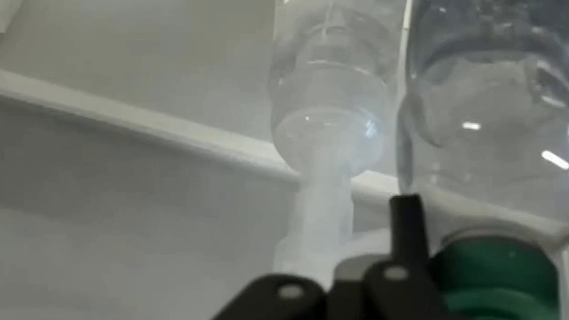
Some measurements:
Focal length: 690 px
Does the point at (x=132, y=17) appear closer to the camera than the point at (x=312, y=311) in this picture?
no
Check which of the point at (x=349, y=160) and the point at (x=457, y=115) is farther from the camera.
the point at (x=349, y=160)
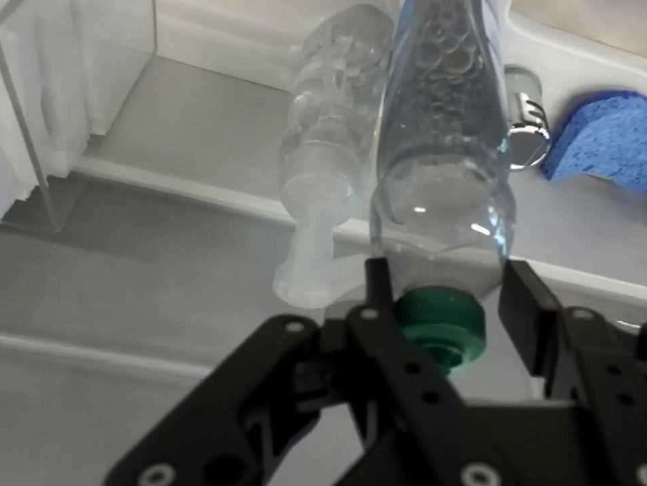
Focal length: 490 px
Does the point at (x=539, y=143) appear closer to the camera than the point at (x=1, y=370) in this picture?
no
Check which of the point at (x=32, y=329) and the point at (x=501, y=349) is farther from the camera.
the point at (x=501, y=349)
